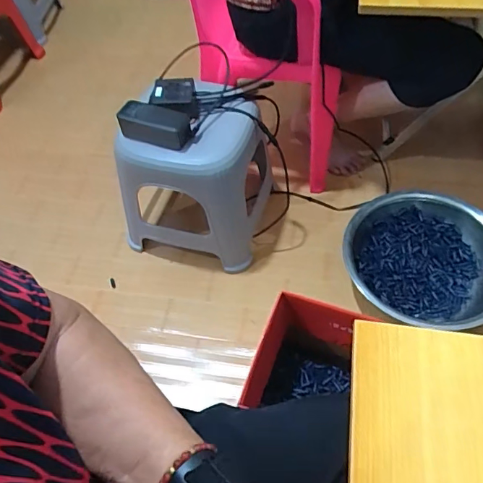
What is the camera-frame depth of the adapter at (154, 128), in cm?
84.5
